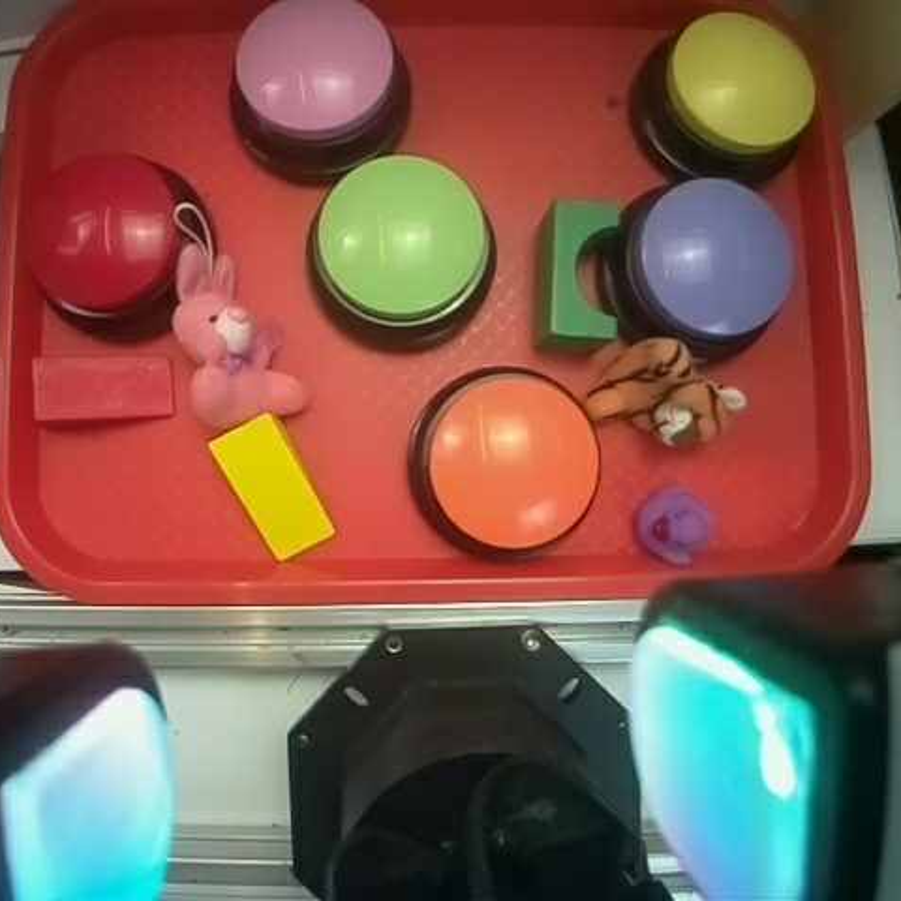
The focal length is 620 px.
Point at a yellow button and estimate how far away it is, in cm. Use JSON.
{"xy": [740, 83], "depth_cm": 27.0}
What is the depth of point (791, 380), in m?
0.293
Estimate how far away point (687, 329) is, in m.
0.261
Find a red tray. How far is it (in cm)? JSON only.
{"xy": [419, 560], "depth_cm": 28.6}
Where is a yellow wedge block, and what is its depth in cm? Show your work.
Location: (269, 487)
Edges: (240, 427), (304, 550)
Apparent span = sqrt((304 - 240)^2 + (550 - 427)^2) = 139 px
Actual span: about 6.3 cm
Depth = focal length * actual span / apparent span = 620 * 6.3 / 139 = 28.1 cm
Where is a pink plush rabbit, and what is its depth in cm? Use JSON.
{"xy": [228, 351], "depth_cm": 25.2}
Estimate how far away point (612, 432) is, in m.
0.290
